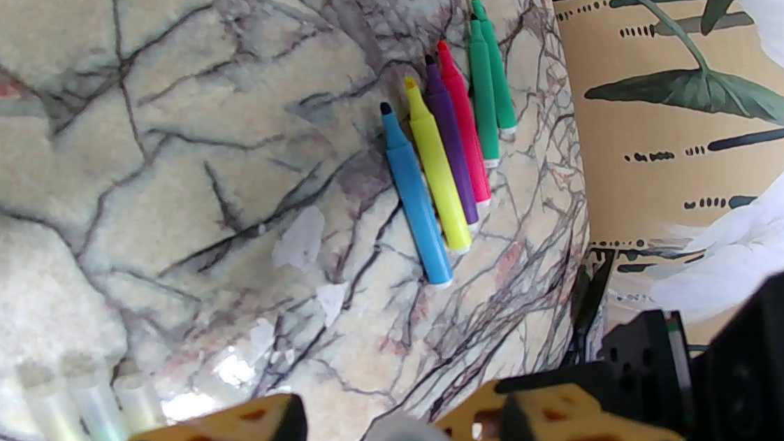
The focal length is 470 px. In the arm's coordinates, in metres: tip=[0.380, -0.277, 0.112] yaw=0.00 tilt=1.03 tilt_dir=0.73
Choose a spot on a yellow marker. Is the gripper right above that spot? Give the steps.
Yellow marker: at (426, 135)
Spot straight below the gripper: (168, 327)
Offset right in the image ≈ 0.153 m
Offset up in the image ≈ 0.097 m
Image right, in the arm's axes = (cos(yaw), sin(yaw)) = (cos(0.00), sin(0.00)) = (1.000, 0.000)
Image up, in the arm's axes = (-sin(yaw), cos(yaw)) = (0.000, 1.000)
Move = offset right * image right + offset up * image up = 0.153 * (1.000, 0.000) + 0.097 * (0.000, 1.000) = (0.153, 0.097) m
New position = tip + move = (0.380, -0.277) + (0.153, 0.097) = (0.533, -0.180) m
Distance to move = sqrt(0.153^2 + 0.097^2) = 0.181 m
Lined up (within 0.02 m)? 0.181 >= 0.02, so no
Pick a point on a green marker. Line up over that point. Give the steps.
Green marker: at (506, 119)
Spot straight below the gripper: (168, 327)
Offset right in the image ≈ 0.276 m
Offset up in the image ≈ 0.136 m
Image right, in the arm's axes = (cos(yaw), sin(yaw)) = (cos(0.00), sin(0.00)) = (1.000, 0.000)
Image up, in the arm's axes = (-sin(yaw), cos(yaw)) = (0.000, 1.000)
Move = offset right * image right + offset up * image up = 0.276 * (1.000, 0.000) + 0.136 * (0.000, 1.000) = (0.276, 0.136) m
New position = tip + move = (0.380, -0.277) + (0.276, 0.136) = (0.656, -0.141) m
Distance to move = sqrt(0.276^2 + 0.136^2) = 0.308 m
Lined up before moving (within 0.02 m)? 0.308 >= 0.02, so no
